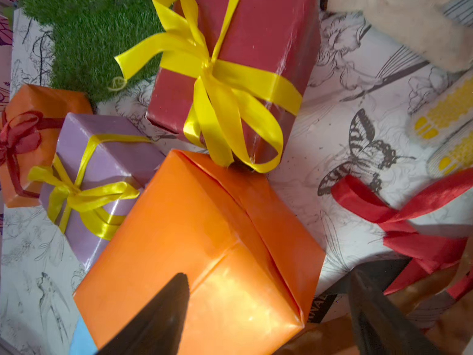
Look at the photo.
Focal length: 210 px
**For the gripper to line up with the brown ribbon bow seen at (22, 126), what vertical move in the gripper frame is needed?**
up 0.4 in

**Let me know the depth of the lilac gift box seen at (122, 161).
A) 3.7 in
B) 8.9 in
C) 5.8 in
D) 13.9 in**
B

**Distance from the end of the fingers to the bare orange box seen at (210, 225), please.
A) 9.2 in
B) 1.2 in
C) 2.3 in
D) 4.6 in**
C

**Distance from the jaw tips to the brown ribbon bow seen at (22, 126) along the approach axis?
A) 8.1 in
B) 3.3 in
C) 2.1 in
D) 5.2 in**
A

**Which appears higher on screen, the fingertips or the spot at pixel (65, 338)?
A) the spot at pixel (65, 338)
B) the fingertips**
B

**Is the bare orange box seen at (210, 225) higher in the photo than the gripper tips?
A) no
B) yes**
B

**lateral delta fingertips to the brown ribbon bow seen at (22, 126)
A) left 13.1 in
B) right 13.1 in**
A

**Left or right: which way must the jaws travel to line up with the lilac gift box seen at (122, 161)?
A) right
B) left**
B

